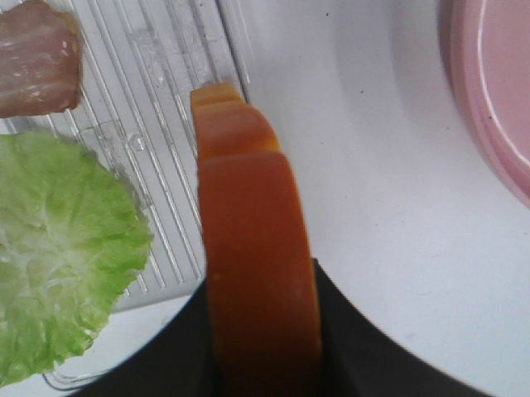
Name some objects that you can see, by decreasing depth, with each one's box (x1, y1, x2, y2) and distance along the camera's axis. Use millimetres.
green lettuce leaf: [0, 132, 151, 386]; 216 mm
clear plastic tray: [0, 0, 240, 390]; 200 mm
brown meat slice: [0, 0, 80, 117]; 194 mm
pink plate: [451, 0, 530, 206]; 184 mm

